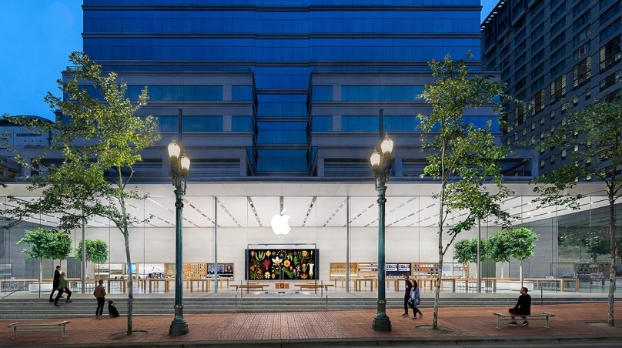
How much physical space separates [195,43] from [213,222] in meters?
53.6

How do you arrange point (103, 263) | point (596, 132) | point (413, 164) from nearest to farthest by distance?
point (596, 132) → point (103, 263) → point (413, 164)

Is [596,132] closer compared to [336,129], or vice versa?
[596,132]

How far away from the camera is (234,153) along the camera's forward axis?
225 ft

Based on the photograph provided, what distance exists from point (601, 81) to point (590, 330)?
76.8 m

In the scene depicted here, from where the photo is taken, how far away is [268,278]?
1221 inches

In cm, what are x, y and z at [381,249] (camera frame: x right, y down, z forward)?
(219, 236, 1510)

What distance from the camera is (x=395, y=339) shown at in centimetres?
1348

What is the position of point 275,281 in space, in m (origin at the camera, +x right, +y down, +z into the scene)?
(-2.34, 6.91, 30.53)

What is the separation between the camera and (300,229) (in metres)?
33.5

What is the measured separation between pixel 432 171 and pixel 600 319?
339 inches

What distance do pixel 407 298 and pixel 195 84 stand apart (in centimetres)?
5698

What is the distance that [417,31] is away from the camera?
78447 millimetres

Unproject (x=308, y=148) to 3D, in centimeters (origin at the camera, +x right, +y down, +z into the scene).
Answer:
(-56, -415, 7915)

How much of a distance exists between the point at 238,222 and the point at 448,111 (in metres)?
19.8

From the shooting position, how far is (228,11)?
7889 cm

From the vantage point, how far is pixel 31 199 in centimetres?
2330

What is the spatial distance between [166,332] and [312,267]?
674 inches

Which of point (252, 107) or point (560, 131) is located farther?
point (252, 107)

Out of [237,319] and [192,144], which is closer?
[237,319]

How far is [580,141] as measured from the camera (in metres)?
17.5

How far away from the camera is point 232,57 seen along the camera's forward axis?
7828 centimetres

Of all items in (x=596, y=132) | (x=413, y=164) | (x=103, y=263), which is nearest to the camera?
(x=596, y=132)
